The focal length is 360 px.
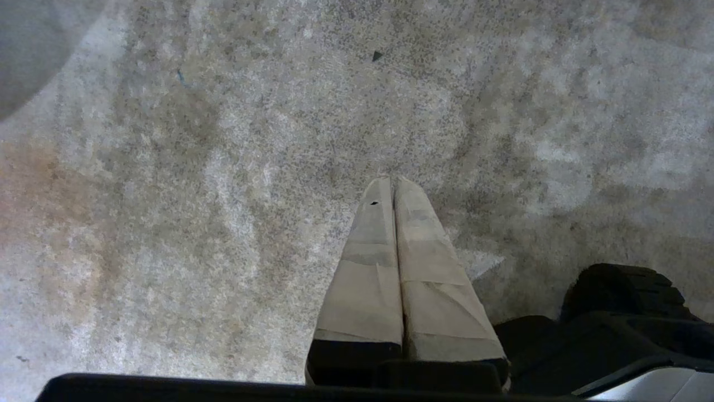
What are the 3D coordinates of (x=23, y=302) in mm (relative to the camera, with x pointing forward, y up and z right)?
(554, -146, -509)

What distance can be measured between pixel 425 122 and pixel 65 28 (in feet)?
1.532

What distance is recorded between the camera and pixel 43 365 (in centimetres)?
58.3

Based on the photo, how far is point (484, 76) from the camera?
1.481ft

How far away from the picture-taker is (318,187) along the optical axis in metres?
0.491

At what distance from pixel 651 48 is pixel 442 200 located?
1.013ft

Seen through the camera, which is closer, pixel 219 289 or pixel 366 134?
pixel 366 134

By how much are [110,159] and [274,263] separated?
0.864 ft

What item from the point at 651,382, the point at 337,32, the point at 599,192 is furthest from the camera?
the point at 599,192

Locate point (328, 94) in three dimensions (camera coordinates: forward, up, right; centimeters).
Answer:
(46.2, 14.3, -3.5)

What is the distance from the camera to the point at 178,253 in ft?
1.710

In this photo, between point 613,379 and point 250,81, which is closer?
point 613,379

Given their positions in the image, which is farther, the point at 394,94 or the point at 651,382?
the point at 394,94

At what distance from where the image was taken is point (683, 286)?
514mm

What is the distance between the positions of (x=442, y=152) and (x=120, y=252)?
479 mm

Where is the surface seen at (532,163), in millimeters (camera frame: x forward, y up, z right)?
(476, 58, 233)

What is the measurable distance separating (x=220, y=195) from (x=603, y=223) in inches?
20.87

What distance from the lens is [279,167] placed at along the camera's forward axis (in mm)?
486

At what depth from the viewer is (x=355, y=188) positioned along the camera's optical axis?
0.491 metres

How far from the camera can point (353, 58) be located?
1.477 ft

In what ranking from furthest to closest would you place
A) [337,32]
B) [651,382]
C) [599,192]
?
[599,192] > [337,32] > [651,382]

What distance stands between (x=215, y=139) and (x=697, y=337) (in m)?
0.553

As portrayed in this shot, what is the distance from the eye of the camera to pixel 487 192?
48.8 cm
